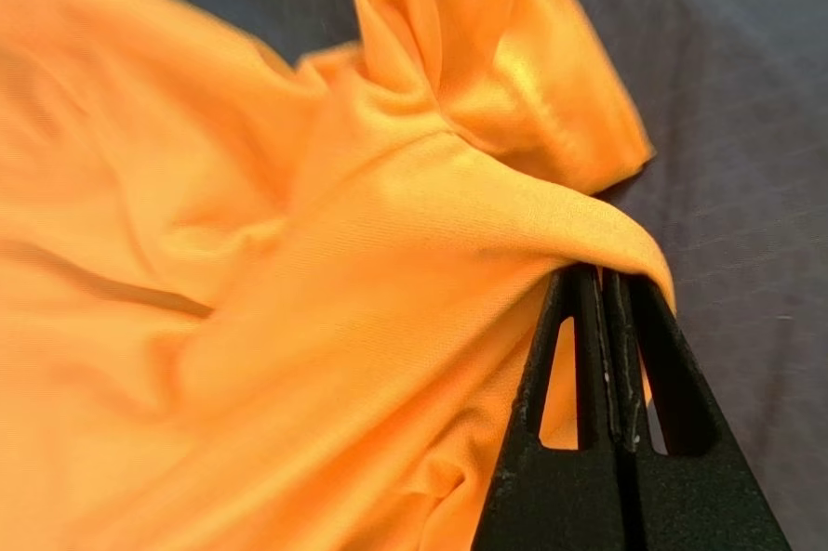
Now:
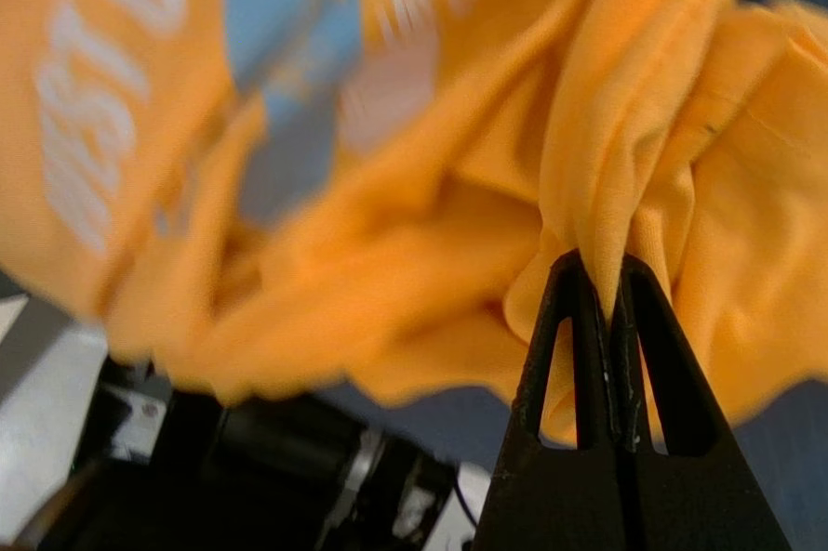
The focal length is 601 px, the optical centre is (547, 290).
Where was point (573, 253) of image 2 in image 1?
moved
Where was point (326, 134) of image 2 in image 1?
out of view
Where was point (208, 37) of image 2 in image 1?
out of view
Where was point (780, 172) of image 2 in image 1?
out of view
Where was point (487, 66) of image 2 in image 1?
out of view
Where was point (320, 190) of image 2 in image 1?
out of view
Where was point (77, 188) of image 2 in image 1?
out of view
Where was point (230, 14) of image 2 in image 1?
out of view
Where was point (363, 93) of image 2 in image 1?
out of view
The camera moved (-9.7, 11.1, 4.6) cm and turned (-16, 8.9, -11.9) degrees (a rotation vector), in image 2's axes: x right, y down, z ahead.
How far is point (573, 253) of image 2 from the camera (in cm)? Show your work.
In image 1: it moved, so can't triangulate
Depth ≈ 12.5 cm
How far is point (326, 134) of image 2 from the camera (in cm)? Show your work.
In image 1: out of view, so can't triangulate
Depth ≈ 13.1 cm
